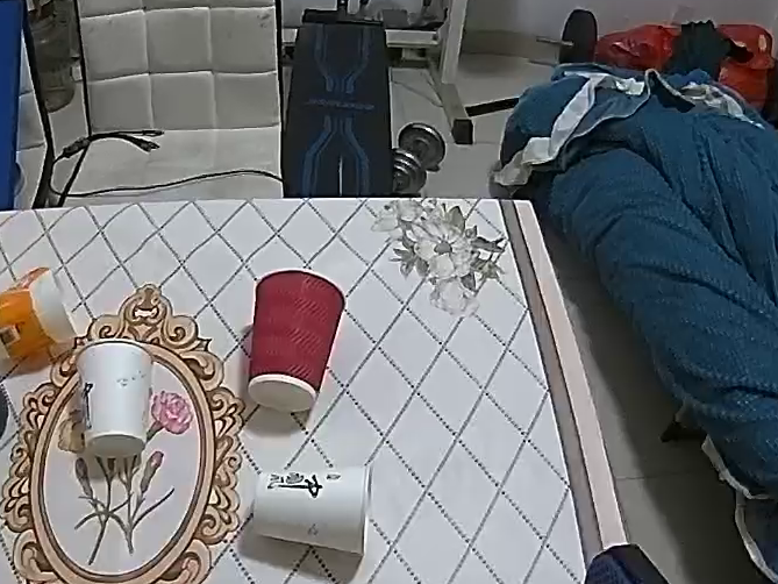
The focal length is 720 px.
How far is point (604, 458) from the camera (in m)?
0.63
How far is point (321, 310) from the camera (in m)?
0.66
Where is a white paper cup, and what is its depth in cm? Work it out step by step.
Location: (114, 396)
Opposite edges: (115, 339), (115, 467)
Span in the image = 467 - 339 = 128 px
Physical span ≈ 11.3 cm
Distance = focal length × physical span / span in the image = 720 × 11.3 / 128 = 63.6 cm
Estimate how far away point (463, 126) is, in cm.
213.4
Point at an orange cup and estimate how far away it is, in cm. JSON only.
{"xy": [33, 318], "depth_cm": 65.2}
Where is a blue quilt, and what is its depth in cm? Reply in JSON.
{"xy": [769, 347], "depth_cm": 111.7}
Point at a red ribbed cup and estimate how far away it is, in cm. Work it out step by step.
Location: (294, 323)
Opposite edges: (280, 412), (304, 270)
Span in the image = √((304 - 280)² + (412 - 270)²) = 144 px
Physical span ≈ 13.3 cm
Distance = focal length × physical span / span in the image = 720 × 13.3 / 144 = 66.5 cm
